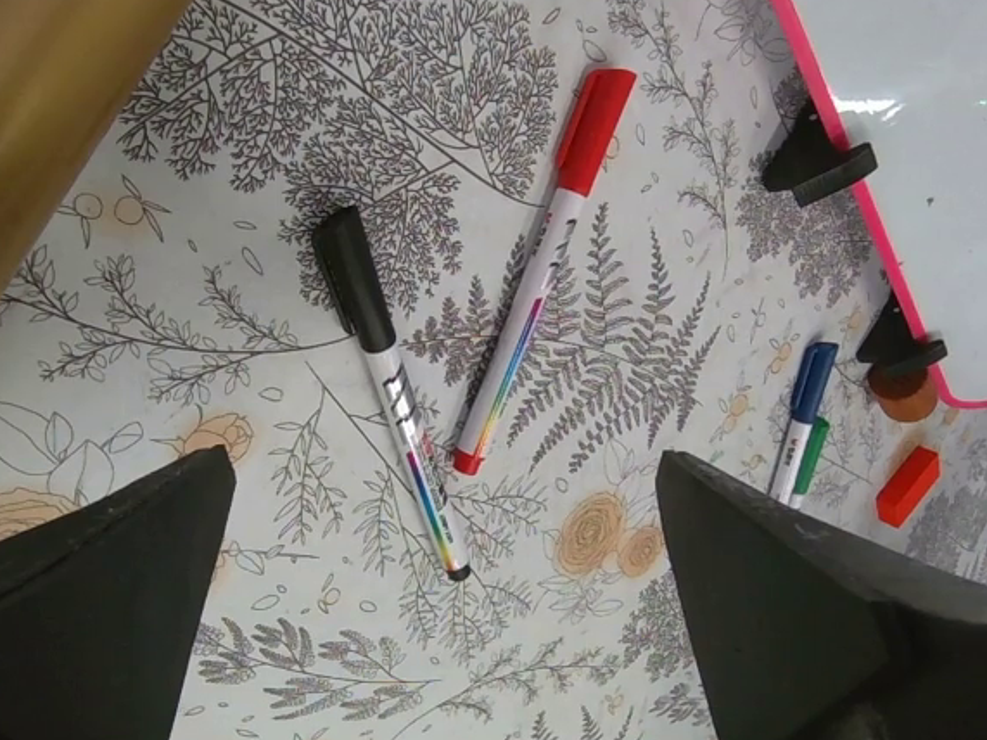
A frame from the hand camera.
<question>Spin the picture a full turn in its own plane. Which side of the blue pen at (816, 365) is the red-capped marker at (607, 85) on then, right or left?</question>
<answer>left</answer>
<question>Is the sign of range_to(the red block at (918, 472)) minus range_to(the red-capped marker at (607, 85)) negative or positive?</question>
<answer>positive</answer>
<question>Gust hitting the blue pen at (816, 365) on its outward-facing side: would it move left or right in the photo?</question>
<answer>left</answer>
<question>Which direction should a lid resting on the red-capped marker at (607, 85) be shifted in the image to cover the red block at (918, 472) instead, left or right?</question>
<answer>right</answer>
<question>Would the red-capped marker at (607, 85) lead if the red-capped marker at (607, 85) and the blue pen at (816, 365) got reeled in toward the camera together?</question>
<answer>yes</answer>
